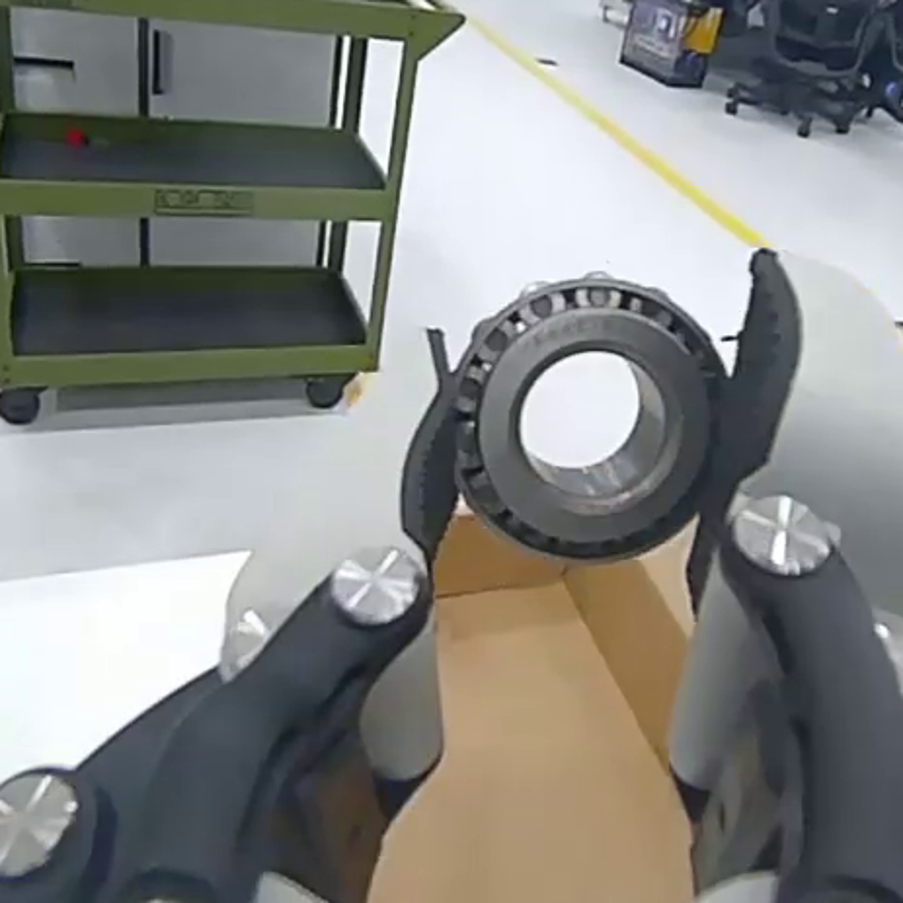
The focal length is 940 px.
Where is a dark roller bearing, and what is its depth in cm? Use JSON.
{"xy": [623, 504], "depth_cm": 11.8}
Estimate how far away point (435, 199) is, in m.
2.512
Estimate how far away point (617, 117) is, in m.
3.404
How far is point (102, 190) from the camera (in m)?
1.374
